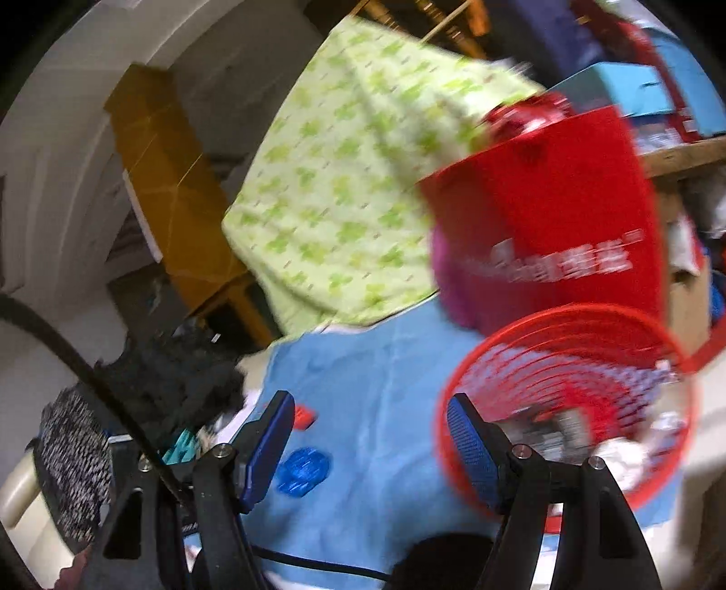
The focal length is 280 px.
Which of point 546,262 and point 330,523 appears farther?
point 330,523

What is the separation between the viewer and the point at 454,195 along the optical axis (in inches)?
12.79

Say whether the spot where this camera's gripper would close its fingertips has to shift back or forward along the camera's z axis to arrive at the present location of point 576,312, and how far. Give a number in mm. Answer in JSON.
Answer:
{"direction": "forward", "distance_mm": 118}

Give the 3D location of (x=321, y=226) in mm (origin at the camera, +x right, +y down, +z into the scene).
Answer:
(-208, -423, 1205)

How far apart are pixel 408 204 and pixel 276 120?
819 mm

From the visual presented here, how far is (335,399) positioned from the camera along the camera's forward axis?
0.652 m

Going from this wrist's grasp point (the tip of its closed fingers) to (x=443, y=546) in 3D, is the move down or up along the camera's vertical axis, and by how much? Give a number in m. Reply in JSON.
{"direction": "down", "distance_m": 0.203}

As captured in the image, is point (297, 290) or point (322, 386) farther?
point (297, 290)

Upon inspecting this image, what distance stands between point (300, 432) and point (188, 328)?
1010mm

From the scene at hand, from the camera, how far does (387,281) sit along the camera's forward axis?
1.103 meters

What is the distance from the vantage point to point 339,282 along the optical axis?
46.26 inches

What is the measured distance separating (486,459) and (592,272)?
11.40 inches

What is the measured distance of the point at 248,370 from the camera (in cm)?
114.6

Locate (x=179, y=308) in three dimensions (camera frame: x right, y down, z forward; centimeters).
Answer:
(-311.1, -18.4, 383.9)

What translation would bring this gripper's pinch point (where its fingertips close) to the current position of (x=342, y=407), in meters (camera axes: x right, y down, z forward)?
(-0.058, 0.161, 0.474)

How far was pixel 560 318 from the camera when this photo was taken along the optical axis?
262 mm

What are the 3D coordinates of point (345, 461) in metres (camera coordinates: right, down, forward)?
(-0.037, 0.242, 0.430)

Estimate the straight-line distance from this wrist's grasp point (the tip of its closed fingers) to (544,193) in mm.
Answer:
268

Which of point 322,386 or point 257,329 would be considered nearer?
point 322,386

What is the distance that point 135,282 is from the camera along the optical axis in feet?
11.209

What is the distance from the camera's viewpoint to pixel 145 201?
1.091 m

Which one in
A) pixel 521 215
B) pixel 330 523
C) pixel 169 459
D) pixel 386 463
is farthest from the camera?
pixel 169 459

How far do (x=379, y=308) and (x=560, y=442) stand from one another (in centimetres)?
92.7

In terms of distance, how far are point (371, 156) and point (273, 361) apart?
934 millimetres

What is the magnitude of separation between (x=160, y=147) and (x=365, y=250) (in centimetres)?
128.6

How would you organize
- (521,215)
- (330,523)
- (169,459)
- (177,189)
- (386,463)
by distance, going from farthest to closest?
(177,189), (169,459), (386,463), (330,523), (521,215)

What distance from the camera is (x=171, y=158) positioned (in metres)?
1.030
